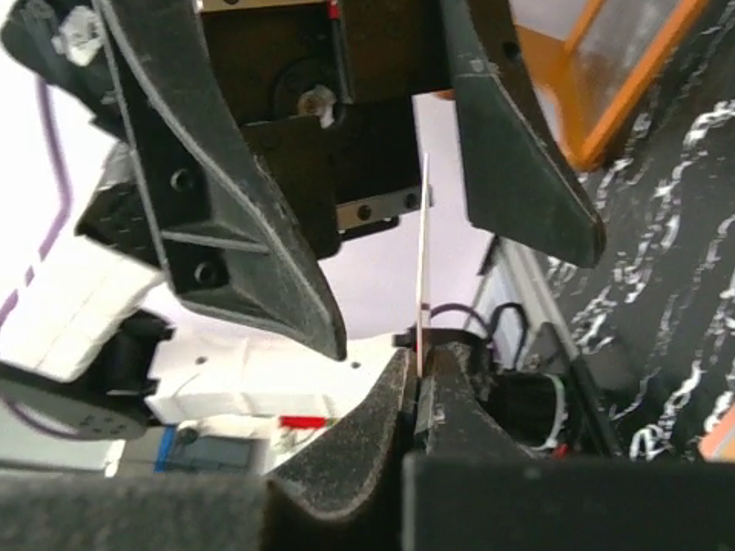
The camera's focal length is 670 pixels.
If I'm looking through this camera, how far away is point (157, 230)? Report lengths in metres. Digits only.
0.209
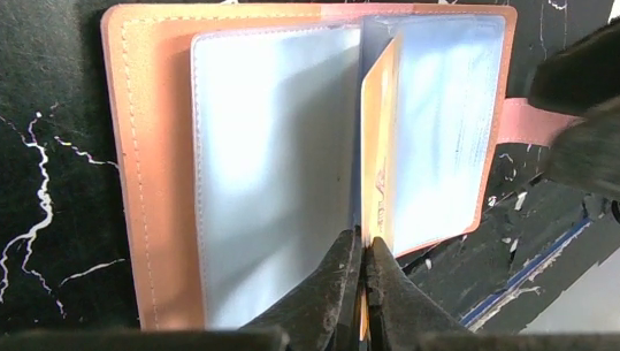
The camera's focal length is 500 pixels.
If I'm looking through this camera, how far away is point (204, 37)? Report lengths in metres. Digits only.
0.118
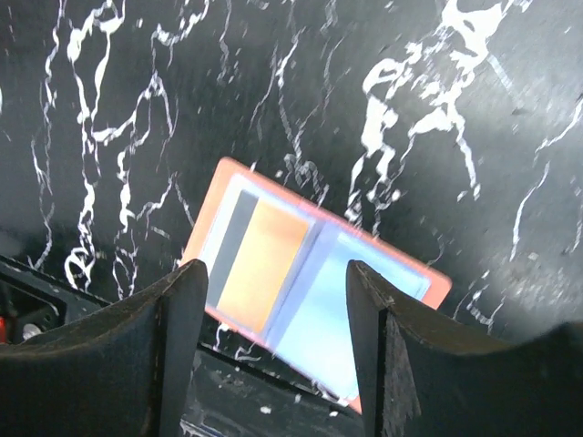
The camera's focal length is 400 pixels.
If I'm looking through this camera, how far away is point (536, 254)? Report lengths in metres. Digits only.
0.210
